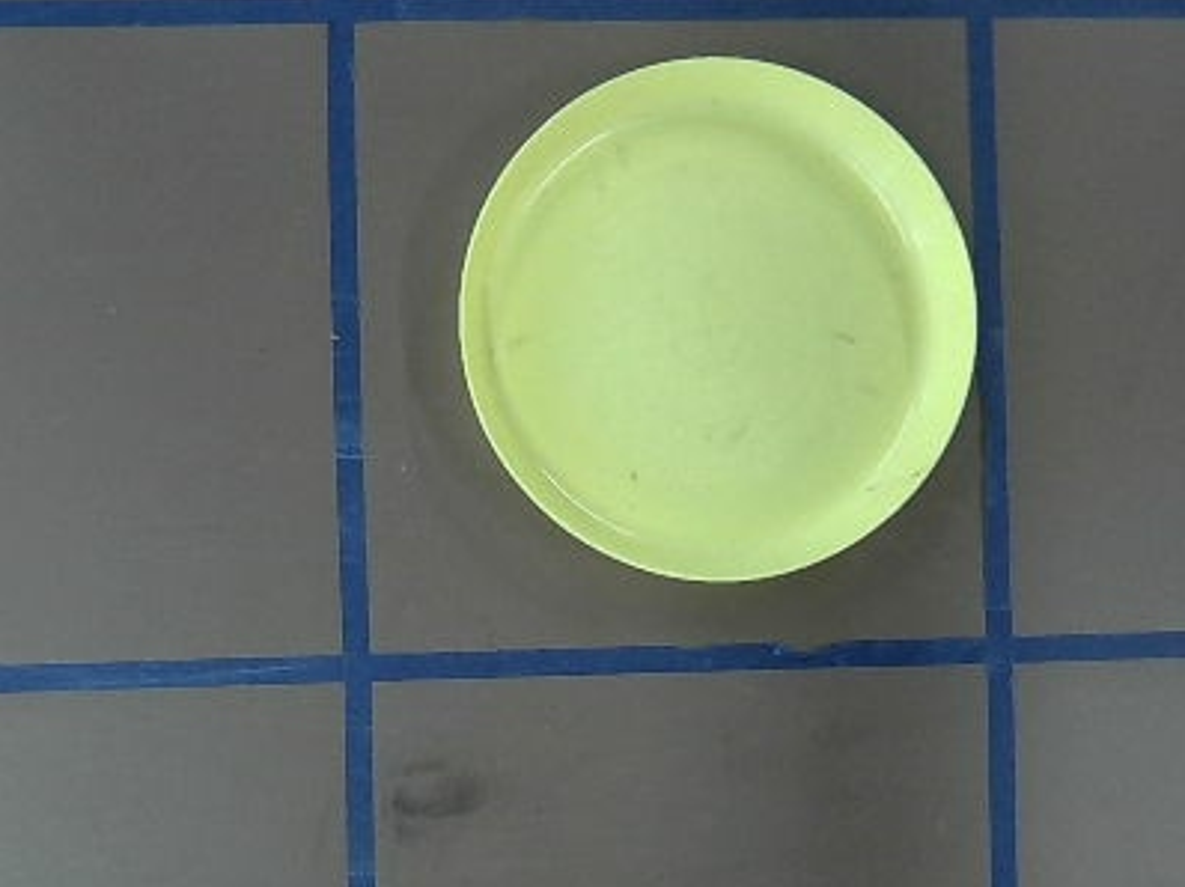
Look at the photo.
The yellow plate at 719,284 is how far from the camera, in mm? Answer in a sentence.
In this image, the depth of the yellow plate at 719,284 is roughly 502 mm.
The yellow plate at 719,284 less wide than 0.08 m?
no
